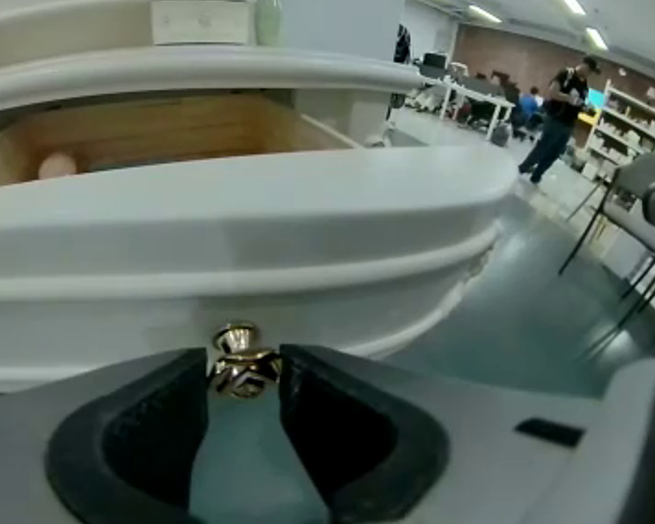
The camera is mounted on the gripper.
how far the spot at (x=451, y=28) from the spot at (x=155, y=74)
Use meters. 7.127 meters
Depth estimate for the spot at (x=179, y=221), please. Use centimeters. 7.8 centimeters
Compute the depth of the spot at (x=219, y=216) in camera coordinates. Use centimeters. 8.4 centimeters
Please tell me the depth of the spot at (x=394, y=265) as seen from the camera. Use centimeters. 12.6 centimeters
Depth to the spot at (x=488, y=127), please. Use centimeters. 456.5 centimeters
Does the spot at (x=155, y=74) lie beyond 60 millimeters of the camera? Yes
